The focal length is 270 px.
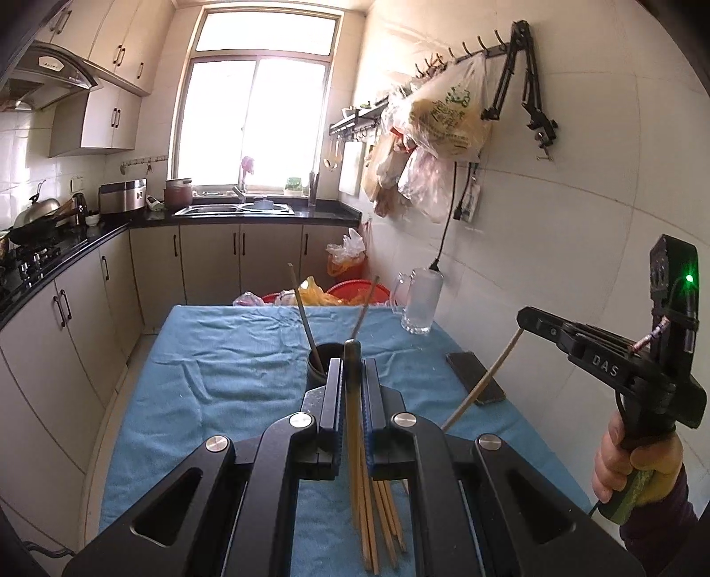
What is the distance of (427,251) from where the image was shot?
0.96 meters

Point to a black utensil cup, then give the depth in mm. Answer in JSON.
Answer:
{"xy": [321, 361], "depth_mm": 393}

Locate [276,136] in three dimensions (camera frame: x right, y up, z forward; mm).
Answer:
(-583, 1216, 1769)

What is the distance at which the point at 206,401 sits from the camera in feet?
1.22

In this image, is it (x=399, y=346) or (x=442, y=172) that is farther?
(x=442, y=172)

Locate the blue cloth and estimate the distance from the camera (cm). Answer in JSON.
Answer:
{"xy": [222, 377], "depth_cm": 42.9}

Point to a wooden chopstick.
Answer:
(354, 426)

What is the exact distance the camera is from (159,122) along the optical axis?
1322mm

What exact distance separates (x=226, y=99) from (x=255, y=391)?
2141 mm

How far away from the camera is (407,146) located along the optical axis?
0.83m

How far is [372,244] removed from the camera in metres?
1.43

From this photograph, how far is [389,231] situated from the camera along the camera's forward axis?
48.93 inches

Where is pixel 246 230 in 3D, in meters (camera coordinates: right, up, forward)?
(-0.598, 0.366, 1.427)

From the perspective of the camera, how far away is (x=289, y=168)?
6.283ft

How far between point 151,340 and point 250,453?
1896 millimetres

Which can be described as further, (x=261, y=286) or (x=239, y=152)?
(x=239, y=152)

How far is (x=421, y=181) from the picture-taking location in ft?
2.64

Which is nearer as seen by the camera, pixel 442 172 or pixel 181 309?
pixel 181 309

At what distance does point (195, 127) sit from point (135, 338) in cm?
158.7

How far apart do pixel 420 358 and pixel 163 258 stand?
151.5 centimetres
